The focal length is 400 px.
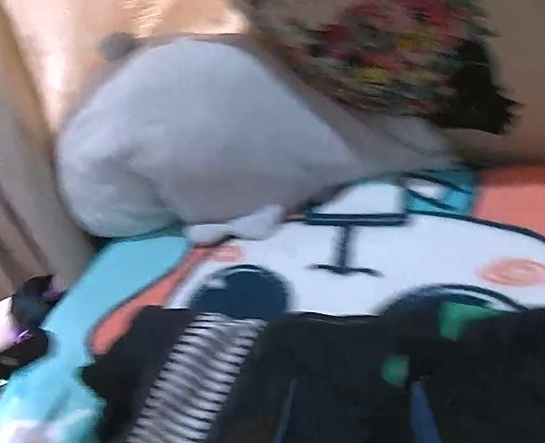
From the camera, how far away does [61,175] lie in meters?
0.468

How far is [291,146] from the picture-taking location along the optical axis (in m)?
0.328

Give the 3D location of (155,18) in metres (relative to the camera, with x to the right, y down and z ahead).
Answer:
(-0.169, -0.277, 0.469)

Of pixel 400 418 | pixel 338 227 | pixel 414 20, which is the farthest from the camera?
pixel 338 227

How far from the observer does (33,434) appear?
0.875 feet

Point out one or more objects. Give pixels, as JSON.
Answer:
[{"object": "pants", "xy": [422, 393]}]

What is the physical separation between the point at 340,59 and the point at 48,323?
1.317 feet

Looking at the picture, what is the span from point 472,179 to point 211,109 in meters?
0.227

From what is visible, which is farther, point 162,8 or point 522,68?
point 162,8

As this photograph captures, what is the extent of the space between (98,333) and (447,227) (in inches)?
12.45

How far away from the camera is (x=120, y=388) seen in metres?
0.212

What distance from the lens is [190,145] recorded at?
1.098 feet

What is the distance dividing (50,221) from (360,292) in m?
0.433

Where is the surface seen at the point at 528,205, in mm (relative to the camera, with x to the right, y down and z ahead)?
(188, -18, 249)

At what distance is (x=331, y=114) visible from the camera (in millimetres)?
329

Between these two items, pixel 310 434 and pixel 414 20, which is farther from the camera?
pixel 414 20

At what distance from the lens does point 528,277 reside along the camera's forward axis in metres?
0.202

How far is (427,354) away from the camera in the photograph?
0.544 ft
